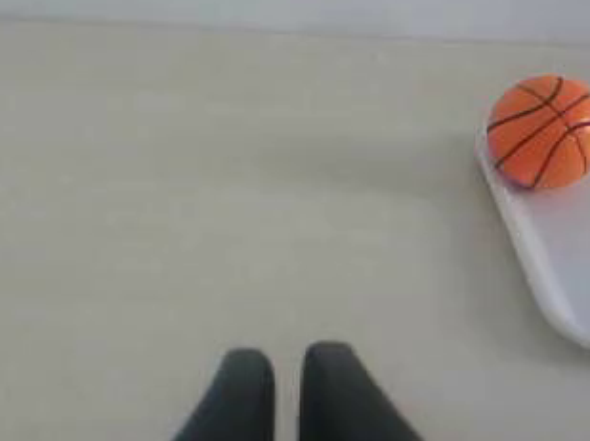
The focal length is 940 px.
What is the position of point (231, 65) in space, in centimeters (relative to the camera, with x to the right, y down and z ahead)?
(-4.2, -10.4, 62.9)

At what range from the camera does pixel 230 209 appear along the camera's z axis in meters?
0.484

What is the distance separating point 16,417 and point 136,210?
0.146 metres

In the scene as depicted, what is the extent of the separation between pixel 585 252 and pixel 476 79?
20.0cm

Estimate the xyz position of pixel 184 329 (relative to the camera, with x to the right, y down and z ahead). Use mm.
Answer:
(-48, 47, 404)

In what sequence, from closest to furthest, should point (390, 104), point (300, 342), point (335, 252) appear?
point (300, 342), point (335, 252), point (390, 104)

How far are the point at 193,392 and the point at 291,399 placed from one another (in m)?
0.267

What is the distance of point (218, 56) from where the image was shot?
643 millimetres

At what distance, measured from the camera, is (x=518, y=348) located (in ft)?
1.326

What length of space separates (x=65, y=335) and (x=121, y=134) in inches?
6.92

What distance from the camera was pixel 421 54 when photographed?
0.657 meters

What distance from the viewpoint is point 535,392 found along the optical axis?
0.383 meters

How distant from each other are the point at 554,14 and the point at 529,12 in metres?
0.017

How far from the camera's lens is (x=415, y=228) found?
18.75 inches

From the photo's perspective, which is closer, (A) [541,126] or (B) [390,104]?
(A) [541,126]

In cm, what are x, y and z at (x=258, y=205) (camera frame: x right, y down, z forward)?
(-1.9, -0.8, 48.8)

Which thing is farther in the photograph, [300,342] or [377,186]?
[377,186]

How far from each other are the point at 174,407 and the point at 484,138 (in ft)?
0.833

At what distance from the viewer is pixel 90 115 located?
0.562m

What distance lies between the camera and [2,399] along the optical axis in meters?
0.364

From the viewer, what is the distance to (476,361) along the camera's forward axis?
397 millimetres

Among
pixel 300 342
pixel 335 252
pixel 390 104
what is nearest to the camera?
pixel 300 342

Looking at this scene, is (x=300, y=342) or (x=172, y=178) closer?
(x=300, y=342)
